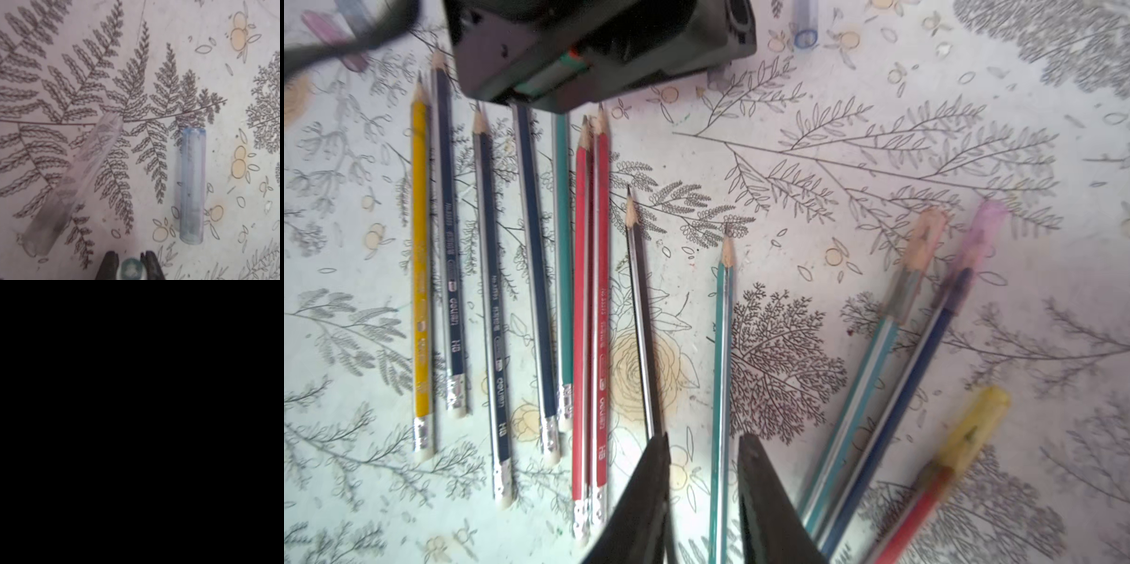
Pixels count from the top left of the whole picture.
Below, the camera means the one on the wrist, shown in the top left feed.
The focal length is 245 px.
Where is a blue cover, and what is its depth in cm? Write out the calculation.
Location: (191, 186)
Endpoints: (192, 244), (194, 128)
Apparent size = sqrt((194 - 192)**2 + (244 - 128)**2) = 116 px
Real size ~ 4.5 cm
Depth = focal length * real size / apparent size = 245 * 4.5 / 116 = 9.5 cm
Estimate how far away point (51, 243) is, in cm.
8.2
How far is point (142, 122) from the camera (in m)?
0.09
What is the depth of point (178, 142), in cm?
10.3
